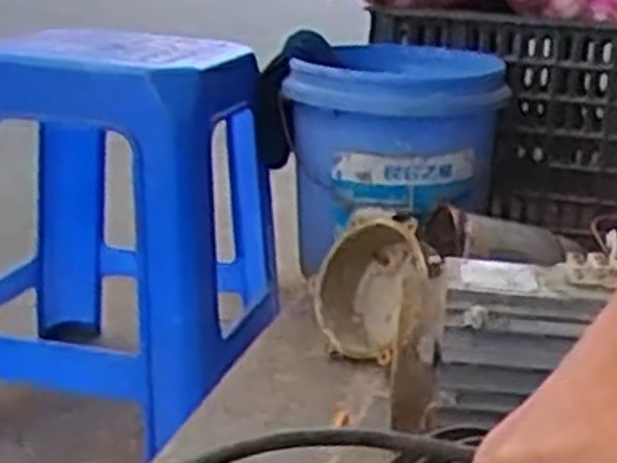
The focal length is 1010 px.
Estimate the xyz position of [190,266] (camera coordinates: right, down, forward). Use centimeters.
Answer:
(-14.0, 4.1, 121.3)

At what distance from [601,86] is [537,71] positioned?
0.088 metres

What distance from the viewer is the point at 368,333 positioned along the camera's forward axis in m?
1.111

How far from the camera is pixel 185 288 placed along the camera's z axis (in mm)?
1191

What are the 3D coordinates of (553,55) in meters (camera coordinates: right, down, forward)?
(0.328, -0.236, 1.338)

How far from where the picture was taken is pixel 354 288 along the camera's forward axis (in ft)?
3.555

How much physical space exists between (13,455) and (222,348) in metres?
0.276

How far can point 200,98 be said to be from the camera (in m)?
1.166

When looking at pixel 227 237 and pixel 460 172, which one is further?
pixel 227 237

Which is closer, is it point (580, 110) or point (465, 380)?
point (465, 380)

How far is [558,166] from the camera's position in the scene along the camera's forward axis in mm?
1382

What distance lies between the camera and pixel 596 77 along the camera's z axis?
4.319ft

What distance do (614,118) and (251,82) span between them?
1.573 feet

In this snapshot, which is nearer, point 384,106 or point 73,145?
point 384,106

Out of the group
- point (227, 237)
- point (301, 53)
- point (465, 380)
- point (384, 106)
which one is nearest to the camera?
point (465, 380)

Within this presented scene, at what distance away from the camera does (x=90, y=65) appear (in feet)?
3.729

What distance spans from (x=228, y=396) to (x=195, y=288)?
32.5 centimetres

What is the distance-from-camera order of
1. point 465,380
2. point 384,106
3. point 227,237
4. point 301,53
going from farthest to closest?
point 227,237 → point 301,53 → point 384,106 → point 465,380

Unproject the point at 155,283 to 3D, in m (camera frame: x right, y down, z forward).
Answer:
(-0.174, 0.059, 1.164)

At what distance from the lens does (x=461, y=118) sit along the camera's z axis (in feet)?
3.770

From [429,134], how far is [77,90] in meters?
0.394

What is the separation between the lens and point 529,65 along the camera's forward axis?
1.347m

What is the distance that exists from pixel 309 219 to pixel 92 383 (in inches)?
13.88
